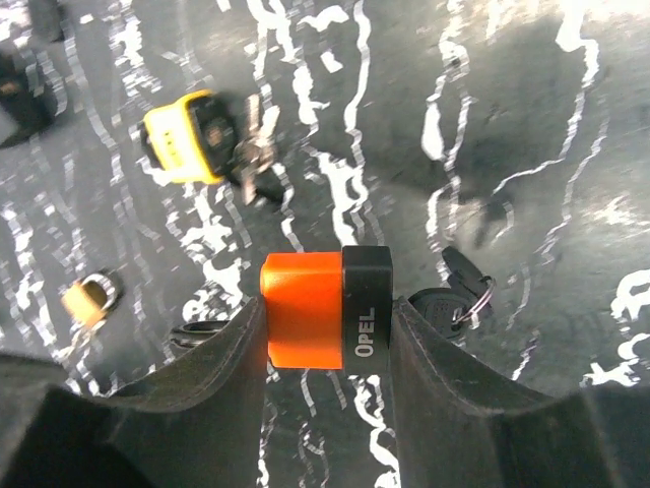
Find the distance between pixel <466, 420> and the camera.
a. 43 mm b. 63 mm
b.
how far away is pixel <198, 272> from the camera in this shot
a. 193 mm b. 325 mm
b.
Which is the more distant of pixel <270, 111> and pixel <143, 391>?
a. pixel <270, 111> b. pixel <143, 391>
a.
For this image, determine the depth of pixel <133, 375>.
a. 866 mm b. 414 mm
b.
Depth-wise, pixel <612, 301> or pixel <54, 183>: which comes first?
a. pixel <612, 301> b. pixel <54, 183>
a.
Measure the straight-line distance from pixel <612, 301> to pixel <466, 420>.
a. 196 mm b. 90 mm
a.
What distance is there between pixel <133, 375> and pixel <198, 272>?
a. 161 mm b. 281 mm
a.
